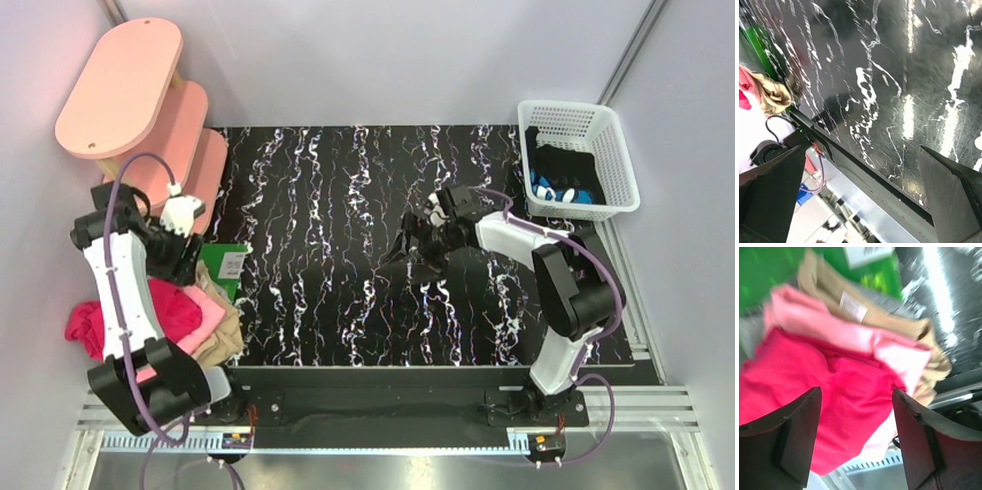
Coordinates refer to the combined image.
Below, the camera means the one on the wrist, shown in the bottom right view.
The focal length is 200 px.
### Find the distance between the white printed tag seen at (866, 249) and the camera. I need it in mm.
229 millimeters

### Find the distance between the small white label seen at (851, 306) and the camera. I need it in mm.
213 millimeters

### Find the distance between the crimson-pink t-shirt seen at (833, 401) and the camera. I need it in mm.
236 millimeters

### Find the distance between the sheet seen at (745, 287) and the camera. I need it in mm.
266 millimeters

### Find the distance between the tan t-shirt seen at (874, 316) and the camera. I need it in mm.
219 millimeters

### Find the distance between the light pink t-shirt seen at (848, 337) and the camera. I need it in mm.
217 millimeters

